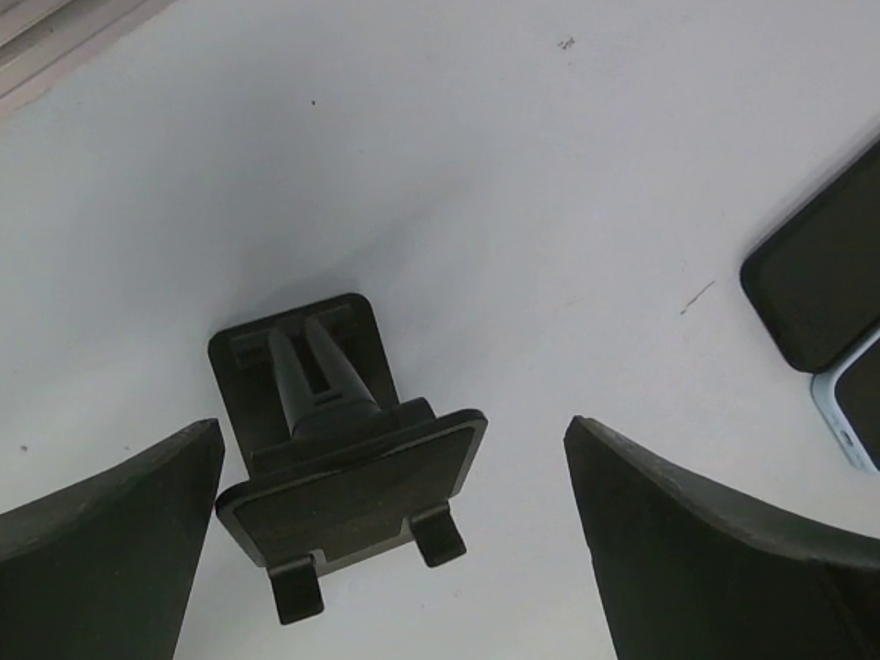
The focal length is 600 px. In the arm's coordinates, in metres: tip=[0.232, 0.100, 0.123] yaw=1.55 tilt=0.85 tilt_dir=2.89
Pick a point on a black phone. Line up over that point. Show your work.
Black phone: pixel (810, 279)
Spot straight below the gripper: (391, 423)
Gap right in the picture ≈ 0.250 m
Gap up in the picture ≈ 0.043 m
Picture right, in the arm's axes = (cos(yaw), sin(yaw)) = (cos(1.55), sin(1.55)) = (0.021, 1.000)
Picture up, in the arm's axes = (-sin(yaw), cos(yaw)) = (-1.000, 0.021)
Move = gap right × picture right + gap up × picture up = 0.250 × (0.021, 1.000) + 0.043 × (-1.000, 0.021) = (-0.038, 0.251) m
New position = tip + move = (0.232, 0.100) + (-0.038, 0.251) = (0.194, 0.351) m
Length of the move = √((-0.038)² + 0.251²) = 0.254 m
Already lined up (within 0.02 m)? 0.254 ≥ 0.02, so no
